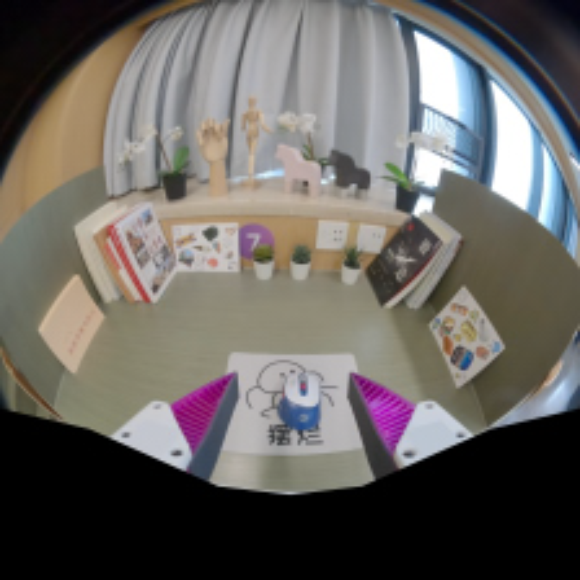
Pixel (415, 270) has a depth from the camera of 51.2 centimetres.
Comparing how far pixel (317, 195) and pixel (125, 324) are from the camera, the nearer is pixel (125, 324).
The image puts pixel (381, 128) at a depth of 72.3 centimetres.
In this image, the depth of pixel (412, 322) is roughly 54.2 centimetres.
